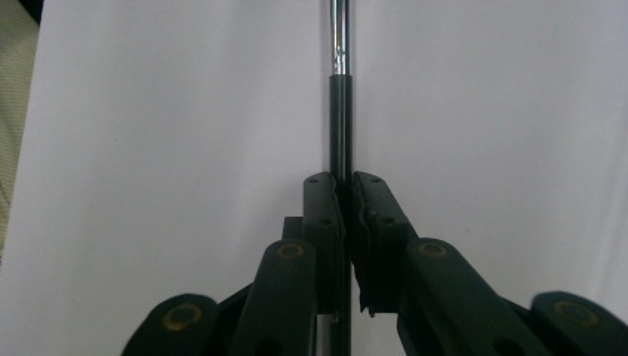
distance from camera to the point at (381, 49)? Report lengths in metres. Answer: 0.107
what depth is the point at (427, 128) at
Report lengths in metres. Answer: 0.108
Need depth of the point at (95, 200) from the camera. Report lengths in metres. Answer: 0.113
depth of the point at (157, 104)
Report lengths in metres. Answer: 0.110
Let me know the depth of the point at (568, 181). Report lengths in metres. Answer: 0.107
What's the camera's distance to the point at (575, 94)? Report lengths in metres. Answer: 0.106
